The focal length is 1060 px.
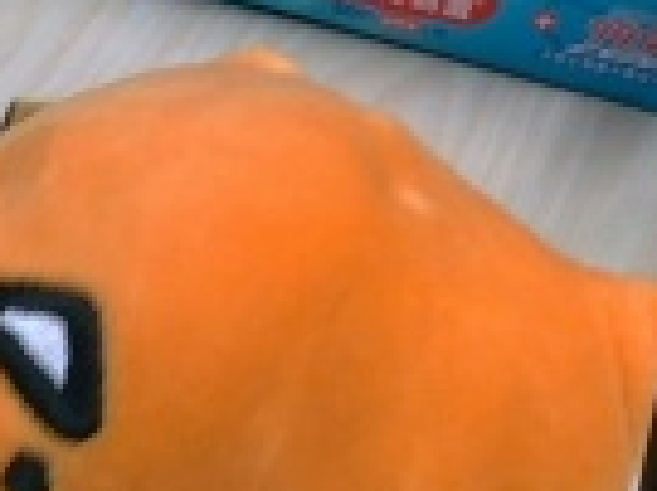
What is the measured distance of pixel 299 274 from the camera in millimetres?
136

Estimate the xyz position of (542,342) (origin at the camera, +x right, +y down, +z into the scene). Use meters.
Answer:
(0.029, 0.014, 0.157)

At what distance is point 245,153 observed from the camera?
0.145 m

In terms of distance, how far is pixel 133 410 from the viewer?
4.83 inches

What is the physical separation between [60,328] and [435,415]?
1.95 inches

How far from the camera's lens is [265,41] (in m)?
0.346

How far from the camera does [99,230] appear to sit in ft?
0.442

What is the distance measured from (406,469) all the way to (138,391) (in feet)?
0.118

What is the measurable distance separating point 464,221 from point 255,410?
54 mm

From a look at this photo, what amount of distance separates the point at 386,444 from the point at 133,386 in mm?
33

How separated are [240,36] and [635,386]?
212 mm

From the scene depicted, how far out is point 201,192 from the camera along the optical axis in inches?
5.44

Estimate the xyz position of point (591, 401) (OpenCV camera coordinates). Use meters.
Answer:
(0.035, 0.022, 0.156)

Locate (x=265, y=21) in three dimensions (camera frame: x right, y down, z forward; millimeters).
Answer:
(-22, -73, 354)

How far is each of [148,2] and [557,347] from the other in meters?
0.237

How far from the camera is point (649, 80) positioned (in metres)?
0.335

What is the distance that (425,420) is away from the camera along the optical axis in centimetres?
14.0

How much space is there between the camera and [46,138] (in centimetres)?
15.0
